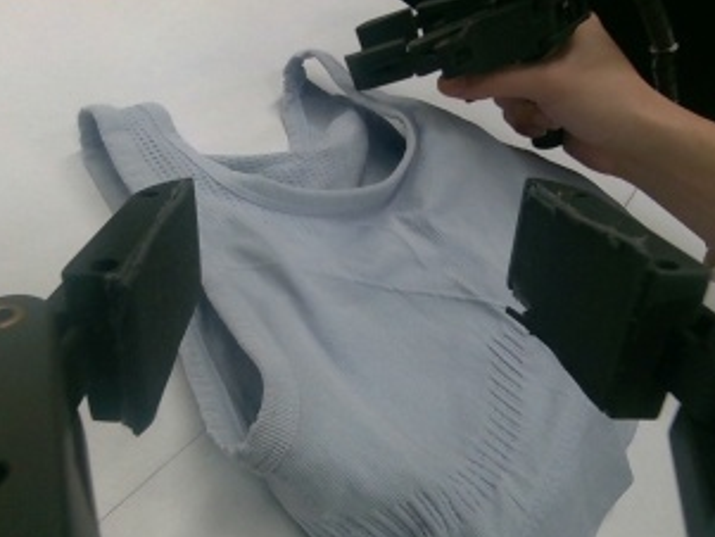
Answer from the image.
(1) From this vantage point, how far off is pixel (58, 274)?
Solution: Roughly 21.6 centimeters
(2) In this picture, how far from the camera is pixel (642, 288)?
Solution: Roughly 8.5 centimeters
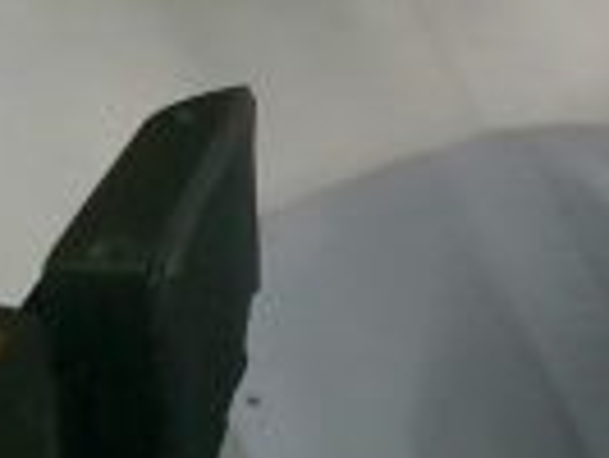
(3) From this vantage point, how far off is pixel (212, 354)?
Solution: Roughly 8.6 centimeters
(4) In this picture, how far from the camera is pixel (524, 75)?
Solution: Roughly 19.1 centimeters
